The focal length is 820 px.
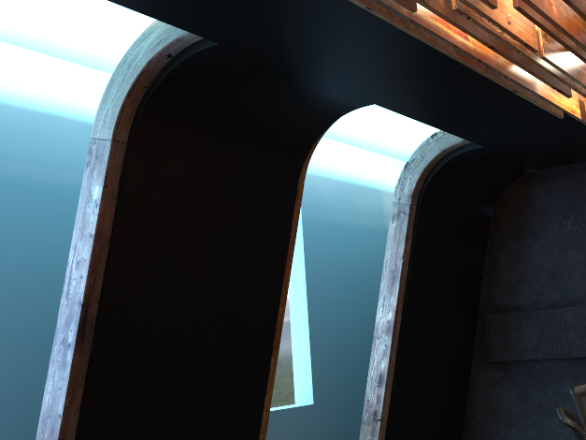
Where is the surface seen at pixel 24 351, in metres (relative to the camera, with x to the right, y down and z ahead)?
(-1.63, 0.79, 5.11)

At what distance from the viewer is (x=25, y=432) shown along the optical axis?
199 inches

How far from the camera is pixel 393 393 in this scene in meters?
7.03

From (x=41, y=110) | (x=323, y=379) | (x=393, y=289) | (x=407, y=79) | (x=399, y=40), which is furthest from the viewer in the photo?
(x=323, y=379)

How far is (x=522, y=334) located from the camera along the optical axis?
796cm

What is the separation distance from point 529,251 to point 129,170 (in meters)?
4.84

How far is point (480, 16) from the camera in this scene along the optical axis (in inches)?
146

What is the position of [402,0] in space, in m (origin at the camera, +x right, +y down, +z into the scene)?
(0.46, -0.92, 3.36)

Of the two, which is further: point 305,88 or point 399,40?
point 305,88

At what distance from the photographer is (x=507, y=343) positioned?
317 inches

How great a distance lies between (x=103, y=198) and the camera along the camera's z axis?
14.1 ft

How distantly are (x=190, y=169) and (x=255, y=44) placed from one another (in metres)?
0.98

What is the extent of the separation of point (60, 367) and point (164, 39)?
1770 mm

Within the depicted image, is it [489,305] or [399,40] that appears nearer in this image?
[399,40]

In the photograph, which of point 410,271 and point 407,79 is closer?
point 407,79

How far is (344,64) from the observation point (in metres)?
4.47

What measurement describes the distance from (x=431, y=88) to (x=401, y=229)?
2153 millimetres

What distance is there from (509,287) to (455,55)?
4448 millimetres

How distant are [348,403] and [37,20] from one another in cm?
466

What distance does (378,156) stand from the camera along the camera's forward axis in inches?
358

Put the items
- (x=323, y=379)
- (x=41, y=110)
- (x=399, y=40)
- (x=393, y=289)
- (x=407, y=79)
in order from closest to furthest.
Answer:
1. (x=399, y=40)
2. (x=407, y=79)
3. (x=41, y=110)
4. (x=393, y=289)
5. (x=323, y=379)

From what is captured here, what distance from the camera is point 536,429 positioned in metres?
7.85

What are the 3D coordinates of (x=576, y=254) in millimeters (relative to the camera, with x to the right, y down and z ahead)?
(2646, 310, 7742)
